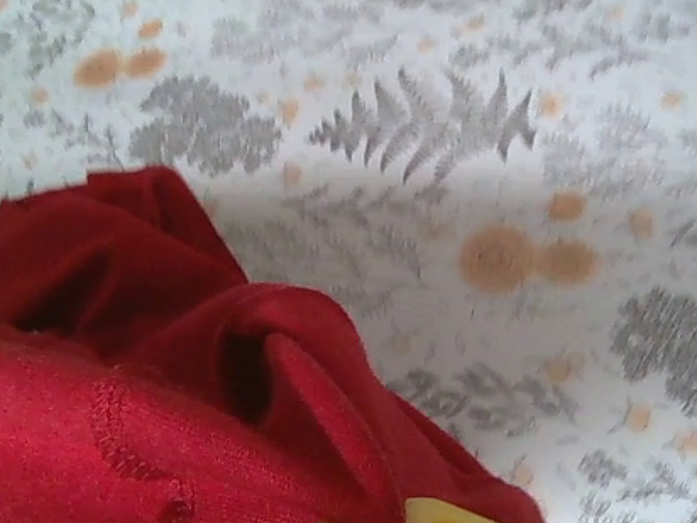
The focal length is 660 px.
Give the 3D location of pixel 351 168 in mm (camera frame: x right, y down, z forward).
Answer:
(2, -63, 450)

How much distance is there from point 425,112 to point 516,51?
0.081m

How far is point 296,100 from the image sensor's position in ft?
1.607

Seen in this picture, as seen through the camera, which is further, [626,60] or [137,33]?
[137,33]

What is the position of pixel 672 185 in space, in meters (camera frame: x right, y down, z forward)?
(0.198, -0.046, 0.391)

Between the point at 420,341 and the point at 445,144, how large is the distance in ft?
0.461

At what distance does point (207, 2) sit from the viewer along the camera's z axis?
564 mm

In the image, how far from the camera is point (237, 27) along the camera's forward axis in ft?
1.775

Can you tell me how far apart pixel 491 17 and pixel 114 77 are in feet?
0.986

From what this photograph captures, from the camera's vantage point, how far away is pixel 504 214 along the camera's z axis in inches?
16.02

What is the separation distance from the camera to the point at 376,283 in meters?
0.404

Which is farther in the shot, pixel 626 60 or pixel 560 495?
pixel 626 60

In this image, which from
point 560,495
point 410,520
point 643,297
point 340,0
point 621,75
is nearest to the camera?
point 410,520

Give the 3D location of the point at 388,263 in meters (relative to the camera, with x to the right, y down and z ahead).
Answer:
(0.025, 0.001, 0.409)

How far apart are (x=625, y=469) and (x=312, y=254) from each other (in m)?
0.221

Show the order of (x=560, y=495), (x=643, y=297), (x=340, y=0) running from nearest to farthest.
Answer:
(x=560, y=495), (x=643, y=297), (x=340, y=0)

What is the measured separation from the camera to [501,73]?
1.510 ft

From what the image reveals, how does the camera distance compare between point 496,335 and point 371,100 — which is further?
point 371,100

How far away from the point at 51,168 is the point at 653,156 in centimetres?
42.8

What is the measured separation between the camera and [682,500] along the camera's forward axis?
309 mm

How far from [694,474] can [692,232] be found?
0.140m

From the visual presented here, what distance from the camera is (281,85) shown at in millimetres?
500

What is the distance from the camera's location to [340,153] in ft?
1.502
